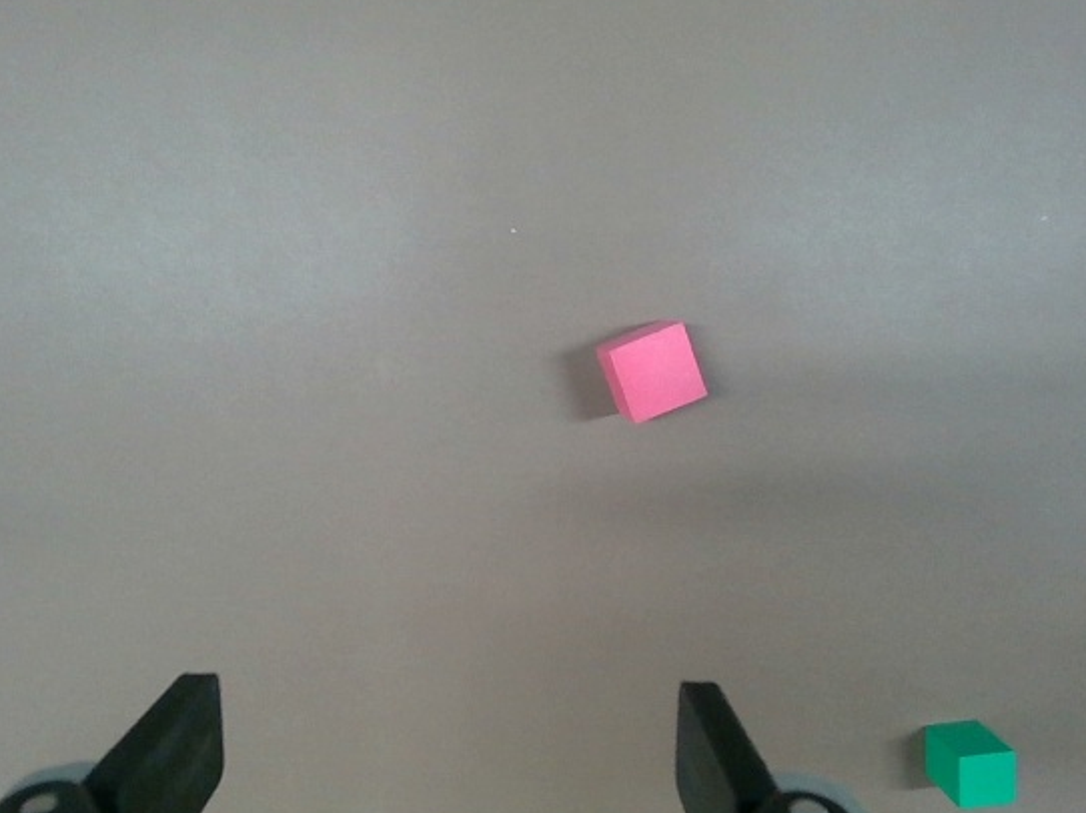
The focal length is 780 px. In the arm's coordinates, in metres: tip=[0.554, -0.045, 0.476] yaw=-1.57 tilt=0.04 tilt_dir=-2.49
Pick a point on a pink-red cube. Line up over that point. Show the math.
Pink-red cube: pixel (650, 363)
Going straight down, the gripper lands at: (472, 436)
Gap right in the image ≈ 0.134 m
Gap up in the image ≈ 0.059 m
Image right, in the arm's axes = (cos(yaw), sin(yaw)) = (cos(-1.57), sin(-1.57)) = (0.001, -1.000)
Image up, in the arm's axes = (-sin(yaw), cos(yaw)) = (1.000, 0.001)
Move = gap right × image right + gap up × image up = 0.134 × (0.001, -1.000) + 0.059 × (1.000, 0.001) = (0.059, -0.134) m
Goal = tip + move = (0.554, -0.045) + (0.059, -0.134) = (0.613, -0.179) m
Distance to move = √(0.059² + (-0.134)²) = 0.146 m
Lined up already (within 0.02 m)? 0.146 ≥ 0.02, so no
